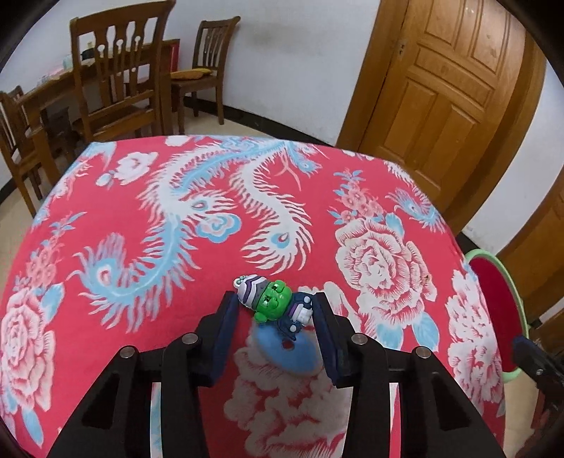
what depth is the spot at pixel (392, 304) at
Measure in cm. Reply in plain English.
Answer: From where the picture was taken, the spot at pixel (392, 304) is about 16 cm away.
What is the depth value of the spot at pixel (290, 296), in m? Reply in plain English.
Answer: The spot at pixel (290, 296) lies at roughly 0.12 m from the camera.
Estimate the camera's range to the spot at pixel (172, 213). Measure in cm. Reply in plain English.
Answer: The spot at pixel (172, 213) is at a depth of 18 cm.
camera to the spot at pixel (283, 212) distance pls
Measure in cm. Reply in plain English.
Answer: In this image, the depth of the spot at pixel (283, 212) is roughly 21 cm.
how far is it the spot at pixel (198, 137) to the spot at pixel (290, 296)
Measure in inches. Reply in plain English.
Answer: As the crow flies, the spot at pixel (198, 137) to the spot at pixel (290, 296) is 10 in.
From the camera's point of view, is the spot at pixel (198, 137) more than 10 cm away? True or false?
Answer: true
